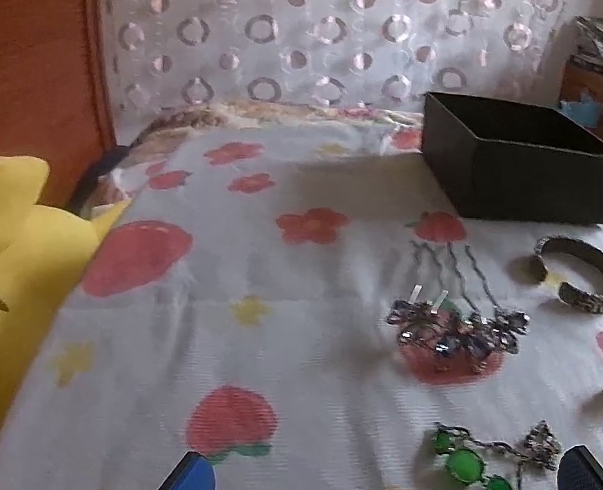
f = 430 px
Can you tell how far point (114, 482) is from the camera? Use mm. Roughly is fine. 128 mm
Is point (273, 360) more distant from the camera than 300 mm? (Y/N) N
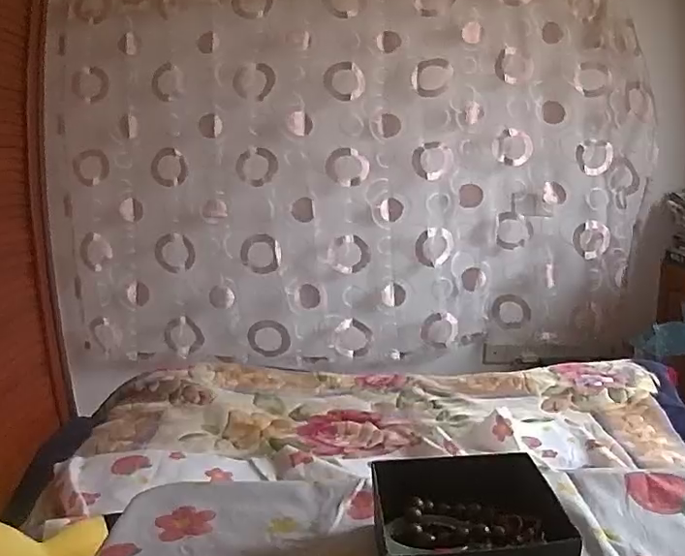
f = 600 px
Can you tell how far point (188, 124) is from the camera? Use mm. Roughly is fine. 2124 mm
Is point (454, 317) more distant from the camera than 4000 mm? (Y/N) N
